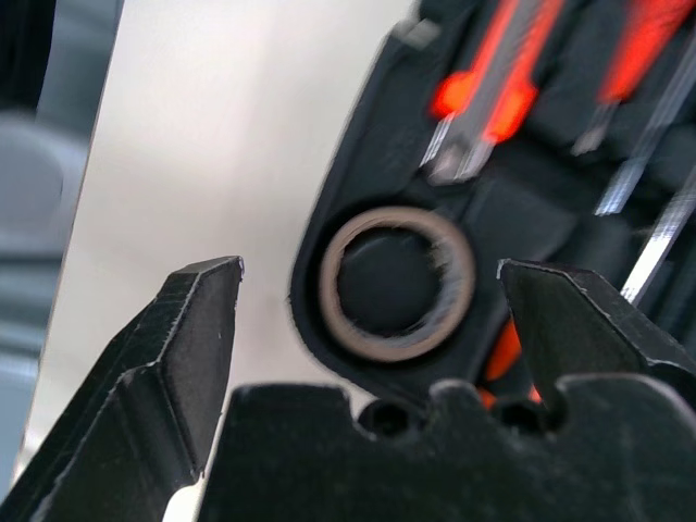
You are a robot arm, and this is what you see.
How far is the small grey tape roll located at (396, 283) from the spot at pixel (675, 258)?
9.4 cm
distance camera the spot at pixel (417, 253)
13.1 cm
Find the depth of the small grey tape roll located at (396, 283).
13.1 cm
what is distance of the spot at pixel (447, 77) to the camera
12.5 cm
Which lies at a shorter distance from the camera: the spot at pixel (629, 29) or the spot at pixel (98, 299)?
the spot at pixel (629, 29)
